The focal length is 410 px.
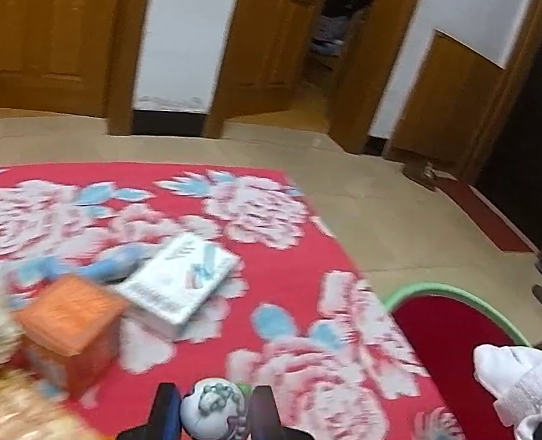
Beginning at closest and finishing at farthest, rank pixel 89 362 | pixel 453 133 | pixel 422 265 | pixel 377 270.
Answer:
pixel 89 362 < pixel 377 270 < pixel 422 265 < pixel 453 133

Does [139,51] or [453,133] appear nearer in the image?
[139,51]

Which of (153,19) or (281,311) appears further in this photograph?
(153,19)

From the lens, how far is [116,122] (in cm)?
175.4

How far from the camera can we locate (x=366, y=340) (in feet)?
1.01

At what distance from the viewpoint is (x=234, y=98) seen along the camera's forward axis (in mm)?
2235

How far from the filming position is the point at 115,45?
1644 mm

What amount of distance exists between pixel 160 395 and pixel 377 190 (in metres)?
2.03

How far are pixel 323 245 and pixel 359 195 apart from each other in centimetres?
158.1

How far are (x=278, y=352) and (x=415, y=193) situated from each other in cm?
210.1

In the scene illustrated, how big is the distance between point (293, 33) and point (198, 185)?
2.21 meters

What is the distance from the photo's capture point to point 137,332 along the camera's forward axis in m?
0.25

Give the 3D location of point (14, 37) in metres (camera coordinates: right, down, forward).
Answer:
(-1.186, -0.956, 1.577)

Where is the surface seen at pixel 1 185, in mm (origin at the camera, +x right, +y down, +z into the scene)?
(-260, -44, 341)

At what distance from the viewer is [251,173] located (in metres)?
0.49

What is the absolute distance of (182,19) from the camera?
61.93 inches

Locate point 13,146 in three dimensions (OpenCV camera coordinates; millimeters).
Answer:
(-1061, -354, 1469)

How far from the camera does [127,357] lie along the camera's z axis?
23.0cm

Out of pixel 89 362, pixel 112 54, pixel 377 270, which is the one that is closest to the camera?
pixel 89 362

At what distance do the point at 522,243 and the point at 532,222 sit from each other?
209 millimetres

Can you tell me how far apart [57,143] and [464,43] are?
2.32 meters

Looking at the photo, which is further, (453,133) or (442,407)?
(453,133)

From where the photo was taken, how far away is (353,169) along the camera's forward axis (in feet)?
7.17
